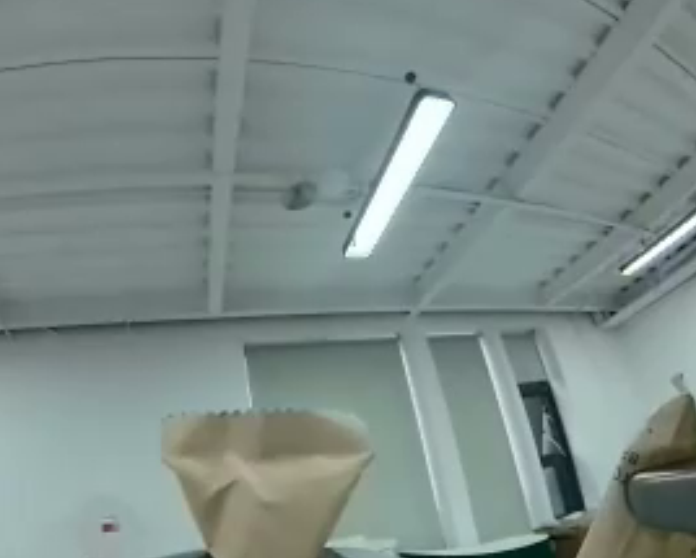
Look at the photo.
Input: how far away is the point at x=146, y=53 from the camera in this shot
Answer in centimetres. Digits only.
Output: 146.4
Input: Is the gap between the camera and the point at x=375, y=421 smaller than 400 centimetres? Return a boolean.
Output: True
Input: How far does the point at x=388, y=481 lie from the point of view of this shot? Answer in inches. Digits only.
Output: 118.4
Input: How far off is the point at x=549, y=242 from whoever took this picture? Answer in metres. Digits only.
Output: 3.596
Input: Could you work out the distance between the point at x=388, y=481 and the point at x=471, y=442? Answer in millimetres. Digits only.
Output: 942
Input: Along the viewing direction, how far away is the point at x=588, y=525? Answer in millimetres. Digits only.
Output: 2379
